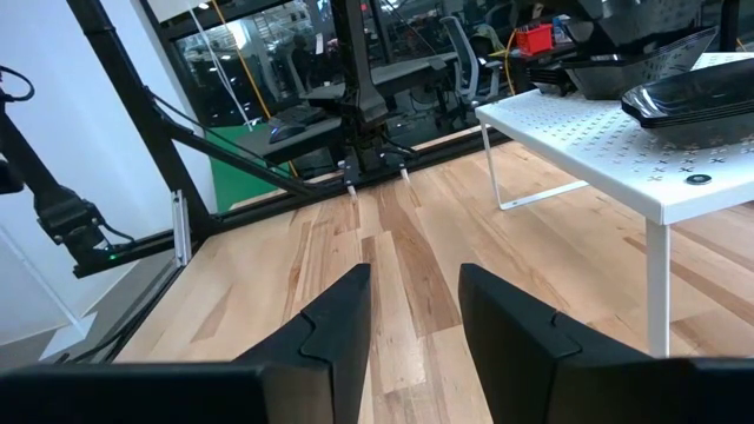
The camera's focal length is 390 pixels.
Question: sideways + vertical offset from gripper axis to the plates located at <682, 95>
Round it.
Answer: 0.16 meters to the right, then 0.04 meters up

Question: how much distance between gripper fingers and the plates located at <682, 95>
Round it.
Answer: approx. 0.22 meters

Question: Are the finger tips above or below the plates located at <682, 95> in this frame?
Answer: below

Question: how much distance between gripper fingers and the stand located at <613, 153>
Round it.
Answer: approx. 0.19 meters

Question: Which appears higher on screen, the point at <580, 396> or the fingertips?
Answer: the fingertips

